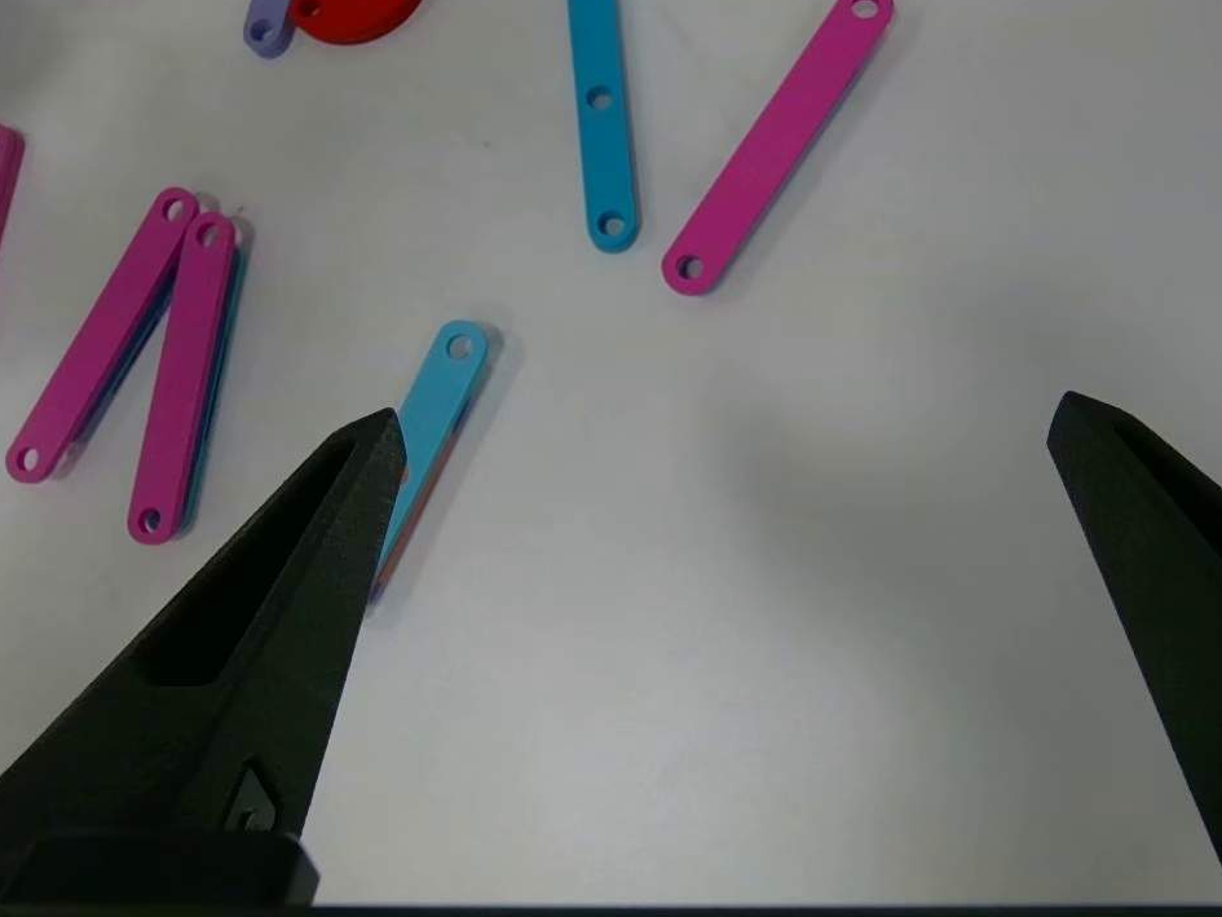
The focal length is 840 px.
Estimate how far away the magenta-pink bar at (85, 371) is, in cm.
32.4
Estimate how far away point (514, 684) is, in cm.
29.1
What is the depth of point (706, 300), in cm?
30.1
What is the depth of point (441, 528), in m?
0.304
